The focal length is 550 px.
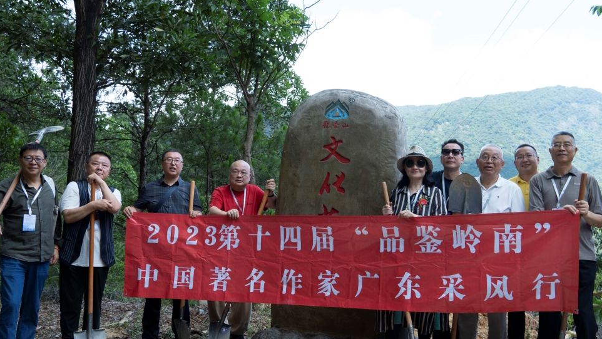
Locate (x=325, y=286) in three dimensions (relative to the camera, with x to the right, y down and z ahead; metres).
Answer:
(0.20, 0.96, 4.52)

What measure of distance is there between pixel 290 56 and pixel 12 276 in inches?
181

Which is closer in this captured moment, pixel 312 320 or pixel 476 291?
pixel 476 291

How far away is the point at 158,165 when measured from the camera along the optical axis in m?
15.1

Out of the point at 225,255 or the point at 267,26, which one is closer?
the point at 225,255

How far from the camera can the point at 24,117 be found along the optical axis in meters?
12.1

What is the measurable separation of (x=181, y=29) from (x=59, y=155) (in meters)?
10.5

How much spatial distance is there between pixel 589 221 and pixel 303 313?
249 cm

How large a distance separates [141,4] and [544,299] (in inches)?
256

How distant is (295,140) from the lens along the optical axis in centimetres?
522

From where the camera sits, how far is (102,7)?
25.1 feet

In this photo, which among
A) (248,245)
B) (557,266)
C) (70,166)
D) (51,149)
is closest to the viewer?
(557,266)

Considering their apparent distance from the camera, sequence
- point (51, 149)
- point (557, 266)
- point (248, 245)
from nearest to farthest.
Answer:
point (557, 266)
point (248, 245)
point (51, 149)

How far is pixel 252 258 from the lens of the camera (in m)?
4.70

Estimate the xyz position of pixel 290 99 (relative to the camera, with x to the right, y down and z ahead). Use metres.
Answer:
(-0.33, -2.14, 16.94)

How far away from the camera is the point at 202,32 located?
310 inches

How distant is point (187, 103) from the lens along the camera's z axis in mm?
13398

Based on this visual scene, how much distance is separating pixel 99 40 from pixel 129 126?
29.7 feet

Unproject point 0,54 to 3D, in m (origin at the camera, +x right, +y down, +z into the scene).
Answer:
(-6.24, -2.37, 11.70)

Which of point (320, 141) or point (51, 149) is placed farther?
point (51, 149)

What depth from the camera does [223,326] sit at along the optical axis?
4763 millimetres

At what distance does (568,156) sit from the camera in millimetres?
4049

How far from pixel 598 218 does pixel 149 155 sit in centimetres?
1117
